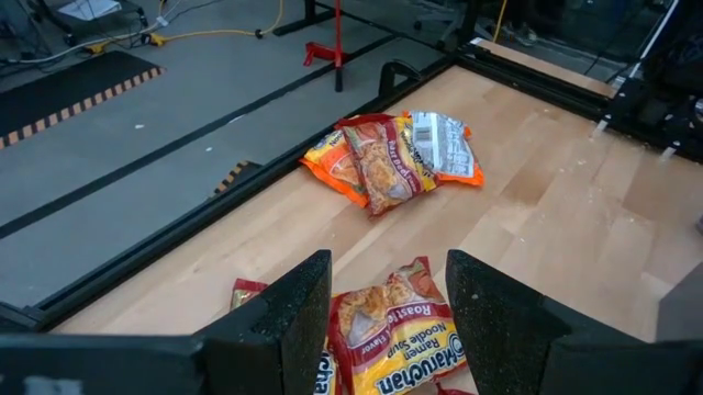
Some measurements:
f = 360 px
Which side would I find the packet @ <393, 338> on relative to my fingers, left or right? right
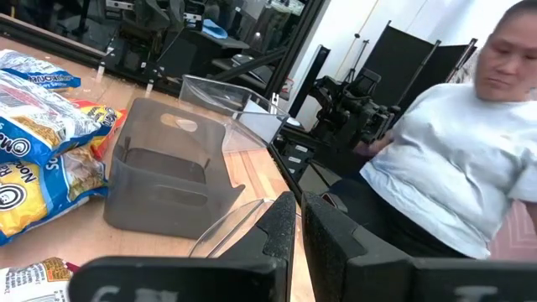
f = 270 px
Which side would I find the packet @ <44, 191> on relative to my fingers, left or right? left
